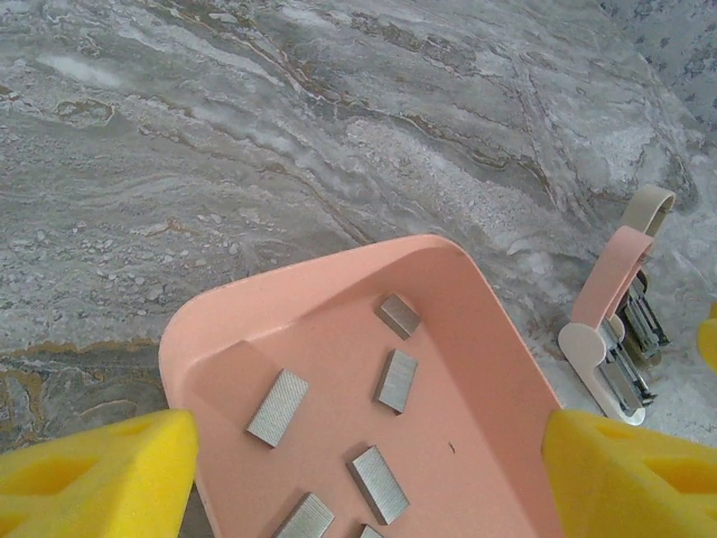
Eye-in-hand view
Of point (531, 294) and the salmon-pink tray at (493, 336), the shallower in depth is the salmon-pink tray at (493, 336).
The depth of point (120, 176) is 0.188m.
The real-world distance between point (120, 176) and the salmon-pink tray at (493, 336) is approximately 0.174m.
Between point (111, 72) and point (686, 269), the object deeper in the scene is point (686, 269).
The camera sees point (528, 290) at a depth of 0.265m.
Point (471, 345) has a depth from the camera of 0.197m.
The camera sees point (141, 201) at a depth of 0.187m.
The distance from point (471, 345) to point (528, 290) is 0.088m.
